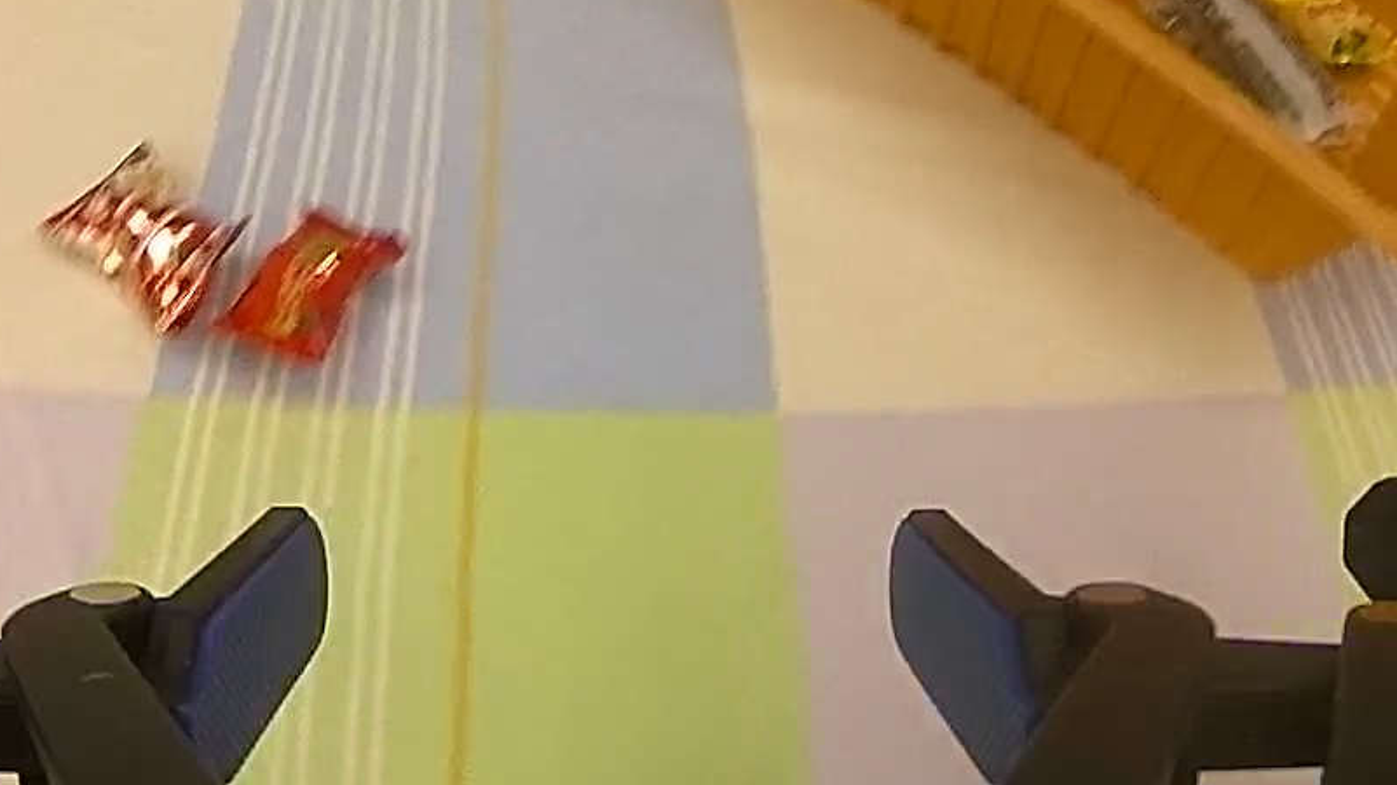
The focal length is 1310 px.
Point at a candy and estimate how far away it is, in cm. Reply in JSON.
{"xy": [299, 297], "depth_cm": 29.0}
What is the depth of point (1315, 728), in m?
0.082
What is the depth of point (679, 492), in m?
0.288
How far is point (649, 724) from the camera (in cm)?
25.2
